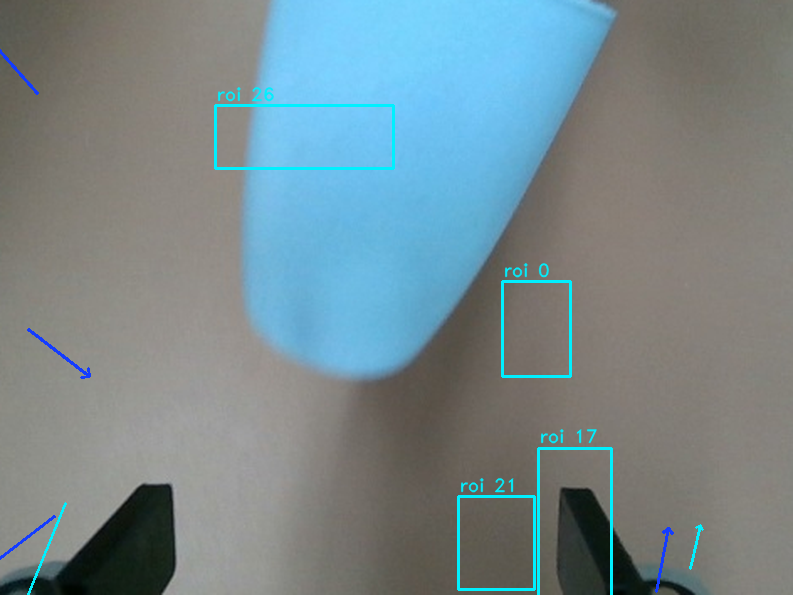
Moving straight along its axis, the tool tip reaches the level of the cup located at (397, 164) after 3.1 cm.
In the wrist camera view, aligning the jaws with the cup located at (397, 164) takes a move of 0.7 cm to the right and 8.5 cm up.
